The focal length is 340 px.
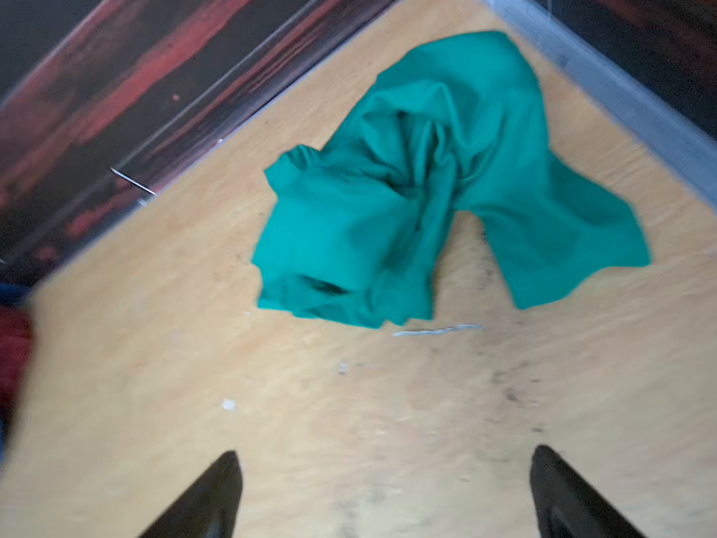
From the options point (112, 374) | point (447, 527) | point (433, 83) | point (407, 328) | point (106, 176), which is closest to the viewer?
point (447, 527)

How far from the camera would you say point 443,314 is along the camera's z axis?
0.761ft

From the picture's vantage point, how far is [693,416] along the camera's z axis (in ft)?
0.521

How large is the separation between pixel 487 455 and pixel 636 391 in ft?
0.276

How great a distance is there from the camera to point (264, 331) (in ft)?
0.970

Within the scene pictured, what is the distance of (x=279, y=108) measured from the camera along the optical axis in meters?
0.415

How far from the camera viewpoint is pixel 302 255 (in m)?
0.218

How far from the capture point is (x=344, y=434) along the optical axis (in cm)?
23.2

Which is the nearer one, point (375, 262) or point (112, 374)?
point (375, 262)

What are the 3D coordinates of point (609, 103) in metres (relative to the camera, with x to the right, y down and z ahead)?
(0.181, -0.111, 0.237)

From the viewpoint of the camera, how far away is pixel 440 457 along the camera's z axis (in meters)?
0.201

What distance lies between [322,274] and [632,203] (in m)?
0.199

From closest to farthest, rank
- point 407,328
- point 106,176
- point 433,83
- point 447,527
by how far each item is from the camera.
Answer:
1. point 447,527
2. point 433,83
3. point 407,328
4. point 106,176

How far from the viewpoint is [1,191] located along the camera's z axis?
0.447 meters

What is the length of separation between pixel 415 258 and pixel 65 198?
1.668 feet

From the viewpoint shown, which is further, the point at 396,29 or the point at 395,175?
the point at 396,29

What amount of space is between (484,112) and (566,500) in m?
0.205

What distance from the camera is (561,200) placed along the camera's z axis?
0.210m

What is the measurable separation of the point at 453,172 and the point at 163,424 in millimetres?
313

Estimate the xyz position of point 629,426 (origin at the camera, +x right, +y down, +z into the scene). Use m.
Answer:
(0.139, 0.076, 0.168)

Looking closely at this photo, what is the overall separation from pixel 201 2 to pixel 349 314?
34.7 cm

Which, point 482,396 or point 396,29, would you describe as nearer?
point 482,396

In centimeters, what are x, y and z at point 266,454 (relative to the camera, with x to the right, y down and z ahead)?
(-6.7, 12.7, 25.3)
